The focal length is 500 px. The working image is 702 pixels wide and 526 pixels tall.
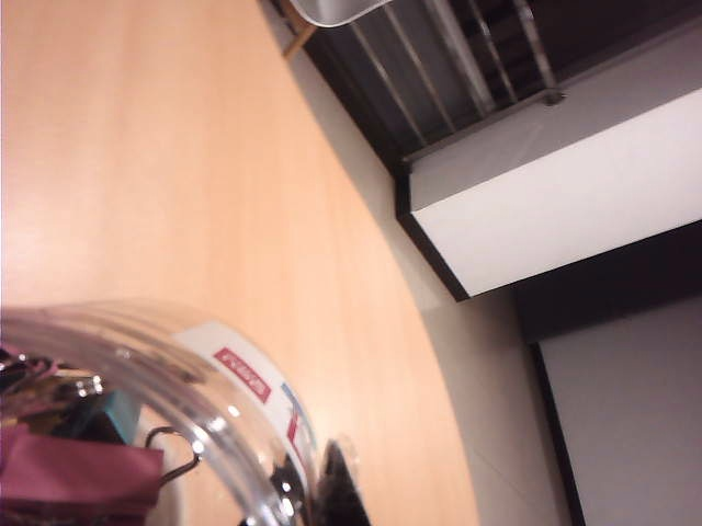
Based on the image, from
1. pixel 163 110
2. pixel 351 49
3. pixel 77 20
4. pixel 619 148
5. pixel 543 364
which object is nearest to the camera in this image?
pixel 77 20

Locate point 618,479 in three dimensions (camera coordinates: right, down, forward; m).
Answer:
(2.168, 1.815, 4.166)

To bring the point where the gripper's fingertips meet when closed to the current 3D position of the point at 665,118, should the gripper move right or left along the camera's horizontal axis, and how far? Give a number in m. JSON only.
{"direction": "right", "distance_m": 1.580}

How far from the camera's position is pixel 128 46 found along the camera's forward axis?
34.5cm

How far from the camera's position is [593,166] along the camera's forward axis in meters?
2.777

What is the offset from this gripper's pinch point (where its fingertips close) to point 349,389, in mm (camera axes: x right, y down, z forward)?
(2, 74, 337)

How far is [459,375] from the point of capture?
10.119 ft

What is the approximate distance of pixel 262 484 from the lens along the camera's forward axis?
0.082 metres

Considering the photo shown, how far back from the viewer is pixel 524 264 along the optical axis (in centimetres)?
333.3

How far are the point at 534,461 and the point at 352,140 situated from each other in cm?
286.4

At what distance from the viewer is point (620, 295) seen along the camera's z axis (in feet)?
16.480

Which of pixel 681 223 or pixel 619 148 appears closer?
pixel 619 148

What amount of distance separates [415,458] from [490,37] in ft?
9.544

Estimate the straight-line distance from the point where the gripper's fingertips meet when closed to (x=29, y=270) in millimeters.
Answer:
194

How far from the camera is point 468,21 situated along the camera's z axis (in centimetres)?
284.1

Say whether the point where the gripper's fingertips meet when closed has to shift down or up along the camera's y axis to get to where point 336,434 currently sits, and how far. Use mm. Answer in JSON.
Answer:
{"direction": "down", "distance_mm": 99}

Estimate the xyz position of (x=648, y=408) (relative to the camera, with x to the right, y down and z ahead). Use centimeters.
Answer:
(253.2, 127.6, 435.5)

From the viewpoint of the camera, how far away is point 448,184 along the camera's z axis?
10.069ft

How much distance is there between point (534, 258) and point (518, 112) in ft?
3.071

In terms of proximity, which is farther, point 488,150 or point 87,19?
point 488,150

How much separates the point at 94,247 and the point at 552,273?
575.3 cm

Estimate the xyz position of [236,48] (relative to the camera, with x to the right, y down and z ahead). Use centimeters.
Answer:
(-11.6, -20.4, 47.9)

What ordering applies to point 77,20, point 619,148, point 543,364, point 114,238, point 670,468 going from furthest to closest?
point 543,364, point 670,468, point 619,148, point 77,20, point 114,238

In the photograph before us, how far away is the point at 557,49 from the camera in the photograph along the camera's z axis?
116.31 inches

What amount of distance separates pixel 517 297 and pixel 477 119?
9.609 ft

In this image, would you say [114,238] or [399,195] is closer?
[114,238]

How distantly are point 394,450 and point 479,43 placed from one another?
9.626ft
